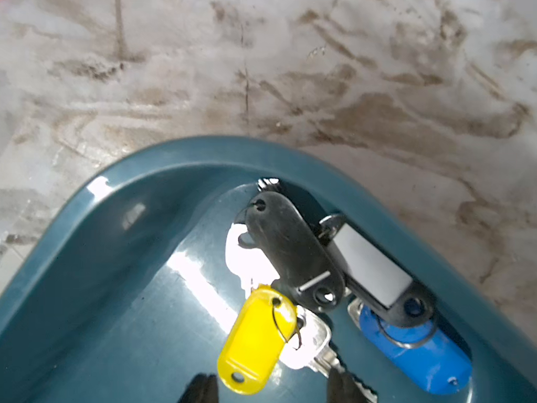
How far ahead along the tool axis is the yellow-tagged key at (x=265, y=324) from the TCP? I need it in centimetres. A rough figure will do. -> 4
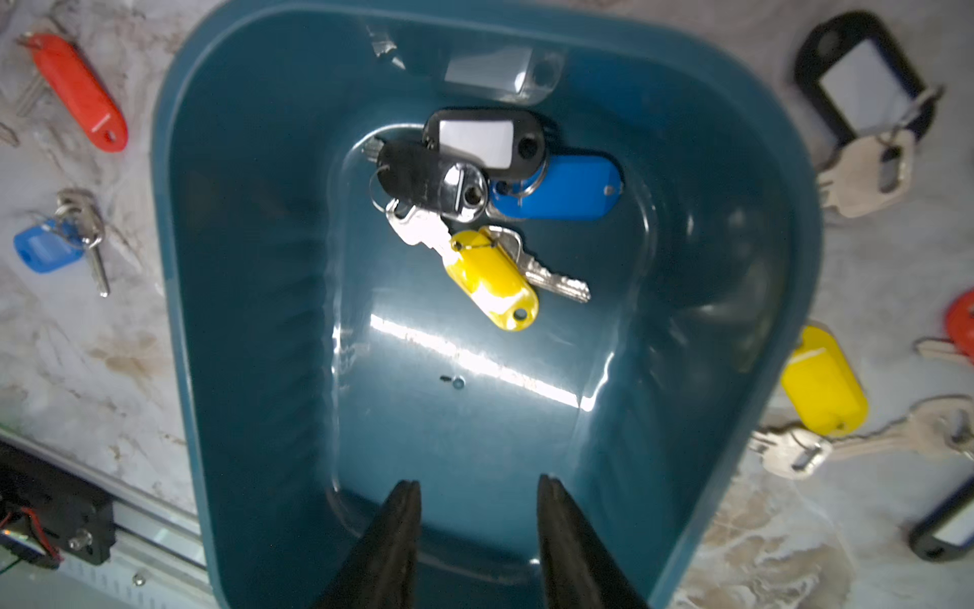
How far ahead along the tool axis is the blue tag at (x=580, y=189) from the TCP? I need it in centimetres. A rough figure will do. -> 7
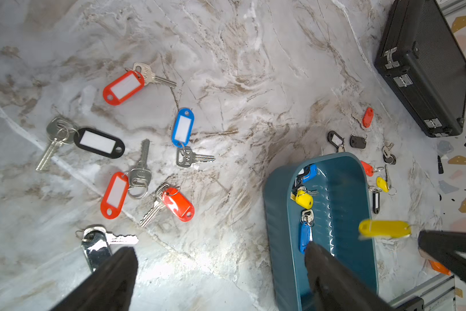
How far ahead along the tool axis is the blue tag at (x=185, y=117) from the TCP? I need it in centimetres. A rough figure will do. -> 17
